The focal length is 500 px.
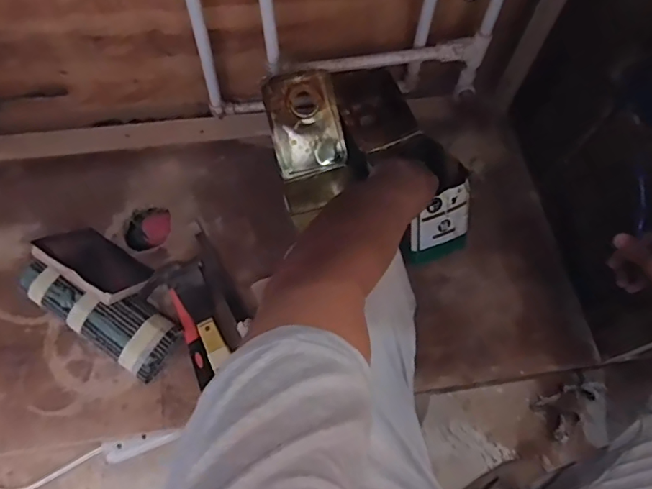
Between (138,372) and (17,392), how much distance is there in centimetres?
17.4

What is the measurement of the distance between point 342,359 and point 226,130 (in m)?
0.74

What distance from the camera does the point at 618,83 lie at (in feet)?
2.25

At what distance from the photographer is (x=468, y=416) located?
83.9cm

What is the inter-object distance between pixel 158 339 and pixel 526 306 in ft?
1.89

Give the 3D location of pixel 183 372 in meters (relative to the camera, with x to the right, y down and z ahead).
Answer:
(-0.213, 0.191, 0.746)

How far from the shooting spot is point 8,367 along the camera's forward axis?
725 millimetres

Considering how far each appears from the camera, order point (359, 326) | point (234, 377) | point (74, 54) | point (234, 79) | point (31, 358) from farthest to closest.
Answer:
point (234, 79) → point (74, 54) → point (31, 358) → point (359, 326) → point (234, 377)

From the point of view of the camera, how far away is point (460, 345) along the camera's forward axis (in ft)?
2.58

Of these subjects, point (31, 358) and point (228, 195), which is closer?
point (31, 358)

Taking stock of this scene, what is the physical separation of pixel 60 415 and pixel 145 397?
11.4 cm

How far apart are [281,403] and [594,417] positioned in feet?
2.64

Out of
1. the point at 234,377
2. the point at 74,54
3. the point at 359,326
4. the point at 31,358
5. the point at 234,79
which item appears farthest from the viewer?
the point at 234,79

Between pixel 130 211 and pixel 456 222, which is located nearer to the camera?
pixel 456 222

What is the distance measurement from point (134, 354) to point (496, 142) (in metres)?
0.74

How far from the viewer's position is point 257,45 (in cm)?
84.5

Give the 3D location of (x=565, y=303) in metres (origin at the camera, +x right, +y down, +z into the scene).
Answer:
(0.389, 0.097, 0.812)

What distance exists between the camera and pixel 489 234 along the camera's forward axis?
83.3 cm

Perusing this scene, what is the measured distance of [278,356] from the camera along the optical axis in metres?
0.25

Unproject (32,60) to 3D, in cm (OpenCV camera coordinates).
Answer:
(-47.7, -29.9, 81.0)

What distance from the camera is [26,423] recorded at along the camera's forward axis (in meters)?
0.70

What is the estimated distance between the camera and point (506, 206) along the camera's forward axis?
937 millimetres
